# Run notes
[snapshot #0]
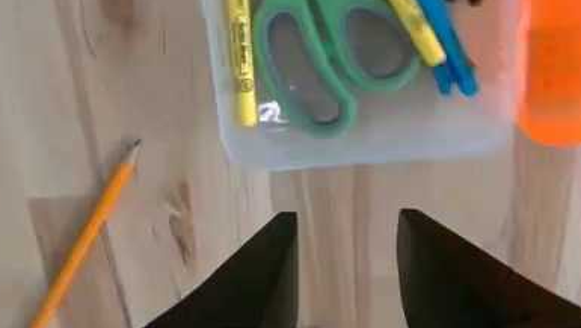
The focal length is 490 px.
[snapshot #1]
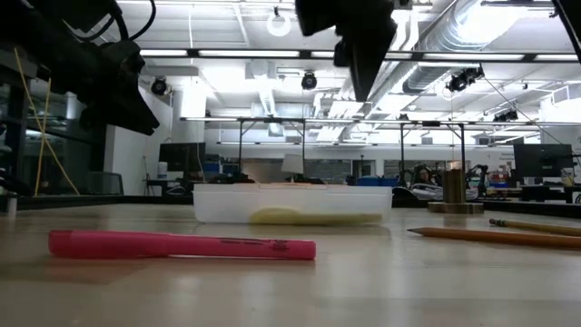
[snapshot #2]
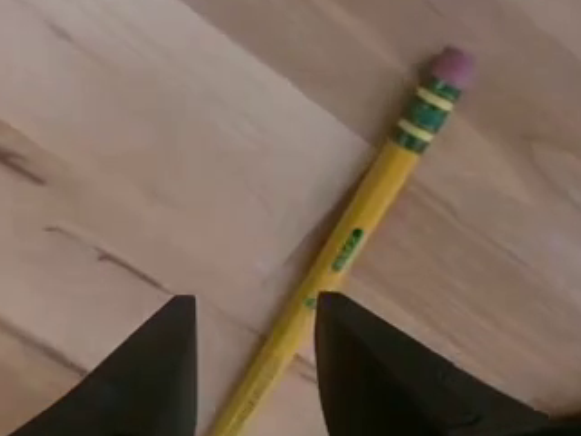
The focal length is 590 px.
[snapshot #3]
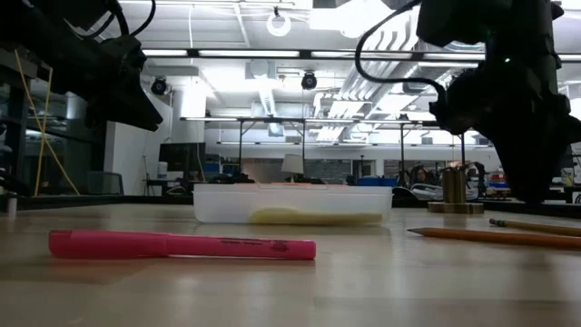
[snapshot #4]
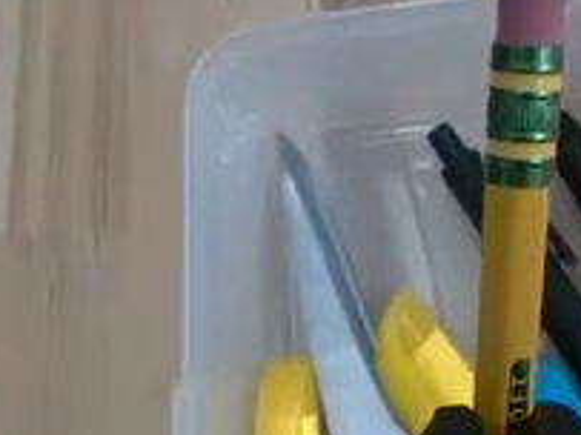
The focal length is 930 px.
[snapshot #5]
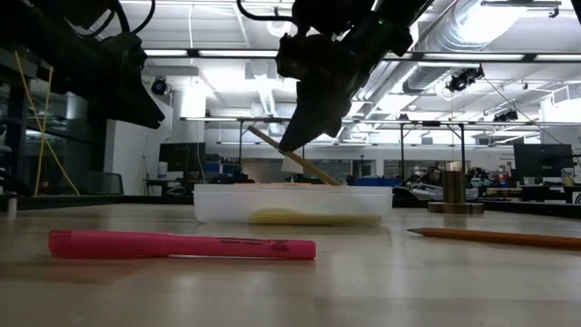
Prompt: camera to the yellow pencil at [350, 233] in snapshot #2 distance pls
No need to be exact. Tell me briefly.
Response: Somewhere near 5 inches.

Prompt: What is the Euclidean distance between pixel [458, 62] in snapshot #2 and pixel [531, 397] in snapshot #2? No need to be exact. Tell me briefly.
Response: Around 3 inches, point to point.

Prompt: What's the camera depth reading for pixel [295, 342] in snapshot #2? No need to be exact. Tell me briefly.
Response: 6 inches from the camera.

